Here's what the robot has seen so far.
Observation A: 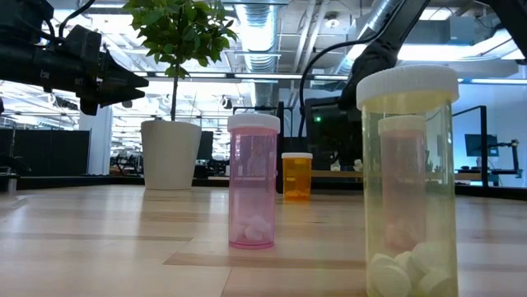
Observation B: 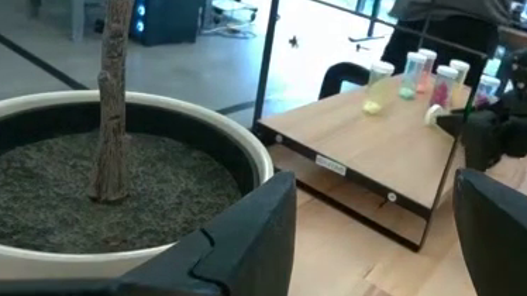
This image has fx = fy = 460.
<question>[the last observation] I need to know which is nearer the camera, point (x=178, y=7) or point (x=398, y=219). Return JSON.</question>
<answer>{"answer": "point (x=398, y=219)"}</answer>
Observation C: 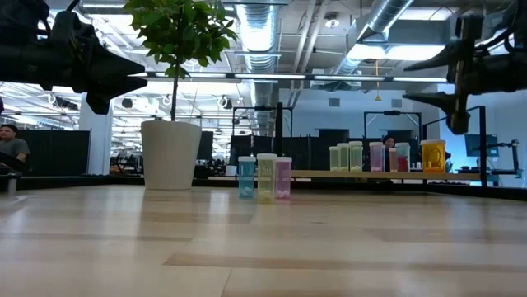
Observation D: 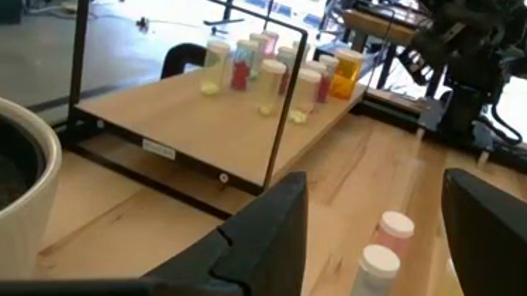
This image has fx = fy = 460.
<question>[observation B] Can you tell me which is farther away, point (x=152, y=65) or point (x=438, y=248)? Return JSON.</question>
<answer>{"answer": "point (x=152, y=65)"}</answer>
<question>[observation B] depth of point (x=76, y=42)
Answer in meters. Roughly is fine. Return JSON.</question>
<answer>{"answer_m": 3.2}</answer>
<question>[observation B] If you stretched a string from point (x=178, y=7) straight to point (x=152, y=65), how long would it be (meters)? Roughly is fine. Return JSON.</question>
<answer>{"answer_m": 0.6}</answer>
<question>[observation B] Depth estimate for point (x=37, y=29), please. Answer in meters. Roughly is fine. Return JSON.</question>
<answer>{"answer_m": 3.3}</answer>
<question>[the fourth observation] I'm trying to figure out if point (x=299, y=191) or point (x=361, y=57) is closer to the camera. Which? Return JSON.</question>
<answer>{"answer": "point (x=299, y=191)"}</answer>
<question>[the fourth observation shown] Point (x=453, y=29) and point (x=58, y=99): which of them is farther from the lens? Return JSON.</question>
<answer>{"answer": "point (x=58, y=99)"}</answer>
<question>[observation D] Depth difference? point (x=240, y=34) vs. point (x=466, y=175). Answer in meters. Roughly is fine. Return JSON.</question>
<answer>{"answer_m": 0.5}</answer>
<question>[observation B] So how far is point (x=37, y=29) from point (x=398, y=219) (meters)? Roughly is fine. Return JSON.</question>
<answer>{"answer_m": 3.5}</answer>
